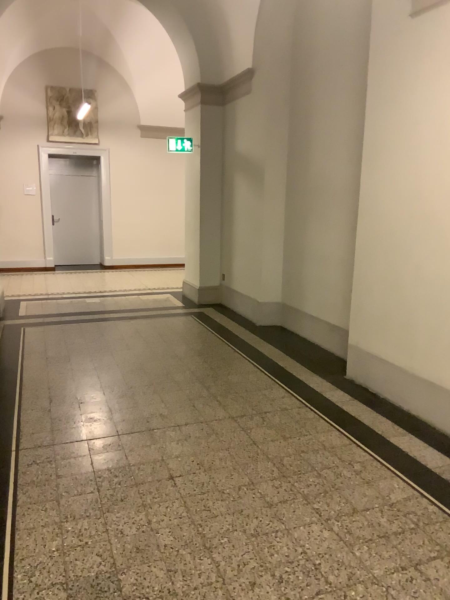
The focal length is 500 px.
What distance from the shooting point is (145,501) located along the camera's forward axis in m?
2.55

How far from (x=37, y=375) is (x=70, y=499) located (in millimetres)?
1904

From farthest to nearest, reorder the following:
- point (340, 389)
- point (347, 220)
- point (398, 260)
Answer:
1. point (347, 220)
2. point (340, 389)
3. point (398, 260)

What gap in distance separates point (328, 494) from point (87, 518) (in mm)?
1237

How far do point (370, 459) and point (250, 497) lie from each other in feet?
2.76

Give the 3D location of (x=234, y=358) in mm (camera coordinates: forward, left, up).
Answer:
(4844, -100, -635)

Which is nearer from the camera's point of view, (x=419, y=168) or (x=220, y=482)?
(x=220, y=482)

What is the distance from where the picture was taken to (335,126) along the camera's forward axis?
4.74 meters

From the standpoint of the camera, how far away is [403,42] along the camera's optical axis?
3529 mm

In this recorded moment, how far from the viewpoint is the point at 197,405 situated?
3.75m

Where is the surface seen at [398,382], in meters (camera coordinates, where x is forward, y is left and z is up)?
(3.74, -1.31, -0.67)

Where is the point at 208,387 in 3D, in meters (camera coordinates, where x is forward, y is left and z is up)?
(4.12, 0.13, -0.77)

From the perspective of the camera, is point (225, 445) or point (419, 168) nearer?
point (225, 445)

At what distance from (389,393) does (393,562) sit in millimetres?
1835

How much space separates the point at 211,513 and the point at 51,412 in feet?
5.23

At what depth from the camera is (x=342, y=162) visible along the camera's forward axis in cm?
472

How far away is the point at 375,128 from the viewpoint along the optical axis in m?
3.88

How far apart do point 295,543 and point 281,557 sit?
0.38ft

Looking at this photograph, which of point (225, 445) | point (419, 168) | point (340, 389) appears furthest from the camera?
point (340, 389)

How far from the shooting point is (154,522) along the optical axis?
7.82ft

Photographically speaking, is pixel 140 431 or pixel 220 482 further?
pixel 140 431

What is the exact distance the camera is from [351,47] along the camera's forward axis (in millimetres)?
4484

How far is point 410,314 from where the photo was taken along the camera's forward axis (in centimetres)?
362
